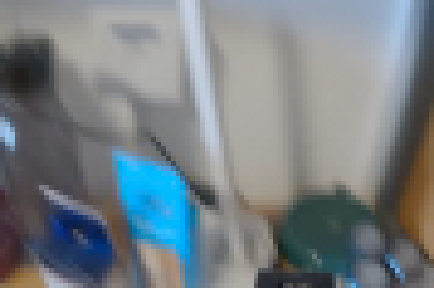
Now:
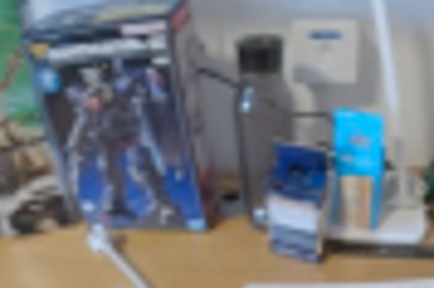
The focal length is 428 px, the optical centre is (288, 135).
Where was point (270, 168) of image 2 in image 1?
[44, 227]
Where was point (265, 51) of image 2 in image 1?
[25, 67]
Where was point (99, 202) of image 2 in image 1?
out of view
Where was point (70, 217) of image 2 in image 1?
out of view
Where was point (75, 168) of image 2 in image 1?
out of view
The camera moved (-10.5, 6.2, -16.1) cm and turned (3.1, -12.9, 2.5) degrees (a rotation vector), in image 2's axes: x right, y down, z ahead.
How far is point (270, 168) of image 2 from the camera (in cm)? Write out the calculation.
Match in image 1: (44, 227)
Lens distortion: too large to triangulate
Depth by eye ~ 50.2 cm
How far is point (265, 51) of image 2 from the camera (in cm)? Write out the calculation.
Match in image 1: (25, 67)
Lens distortion: too large to triangulate
Depth by eye ~ 46.0 cm
